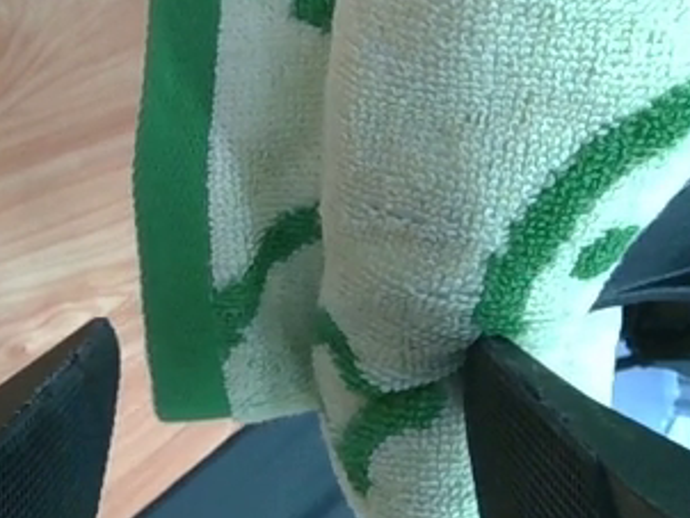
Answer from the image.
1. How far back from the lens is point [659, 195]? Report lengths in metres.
0.128 metres
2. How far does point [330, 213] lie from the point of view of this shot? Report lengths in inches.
5.4 inches
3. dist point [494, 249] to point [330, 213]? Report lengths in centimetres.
2.6 centimetres
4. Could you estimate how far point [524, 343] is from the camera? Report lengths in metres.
0.140 metres
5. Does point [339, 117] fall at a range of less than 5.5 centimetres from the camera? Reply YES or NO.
NO
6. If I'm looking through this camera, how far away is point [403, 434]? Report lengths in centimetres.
15.0 centimetres
